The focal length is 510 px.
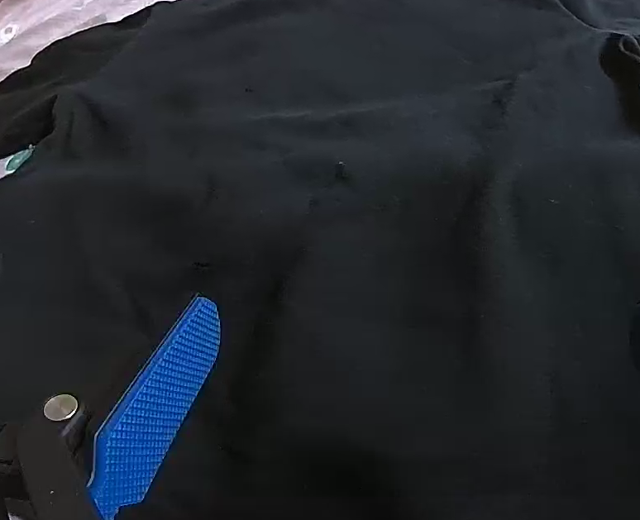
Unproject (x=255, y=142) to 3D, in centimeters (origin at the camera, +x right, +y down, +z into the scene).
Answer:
(-3.6, -6.2, 27.2)

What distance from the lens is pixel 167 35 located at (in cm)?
38.2

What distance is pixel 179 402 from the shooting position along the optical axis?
101 mm

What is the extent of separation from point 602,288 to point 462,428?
0.07 m

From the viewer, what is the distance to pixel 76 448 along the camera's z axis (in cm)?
7.4

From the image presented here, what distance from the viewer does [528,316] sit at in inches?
6.80

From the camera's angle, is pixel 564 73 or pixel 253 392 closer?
pixel 253 392

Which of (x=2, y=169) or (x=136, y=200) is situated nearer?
(x=136, y=200)

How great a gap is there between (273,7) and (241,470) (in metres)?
0.34

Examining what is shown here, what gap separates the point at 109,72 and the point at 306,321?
29.1 cm

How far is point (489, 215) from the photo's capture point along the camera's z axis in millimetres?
198

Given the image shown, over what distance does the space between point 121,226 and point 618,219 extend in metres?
0.24

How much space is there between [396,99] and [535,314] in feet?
0.50

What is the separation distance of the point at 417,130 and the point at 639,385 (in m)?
0.16

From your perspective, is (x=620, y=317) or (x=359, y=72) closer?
(x=620, y=317)

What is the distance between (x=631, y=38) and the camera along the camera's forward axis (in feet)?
0.74

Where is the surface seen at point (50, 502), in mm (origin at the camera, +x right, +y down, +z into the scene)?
(-39, 35, 59)

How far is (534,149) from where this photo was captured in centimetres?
21.5

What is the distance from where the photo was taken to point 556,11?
0.29m

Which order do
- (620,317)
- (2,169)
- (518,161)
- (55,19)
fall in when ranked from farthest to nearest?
1. (55,19)
2. (2,169)
3. (518,161)
4. (620,317)

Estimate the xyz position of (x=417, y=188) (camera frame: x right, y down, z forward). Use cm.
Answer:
(4.2, -3.1, 21.8)

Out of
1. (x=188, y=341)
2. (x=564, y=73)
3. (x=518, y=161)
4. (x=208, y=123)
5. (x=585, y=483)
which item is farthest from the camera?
(x=208, y=123)

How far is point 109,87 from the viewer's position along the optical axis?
1.145ft
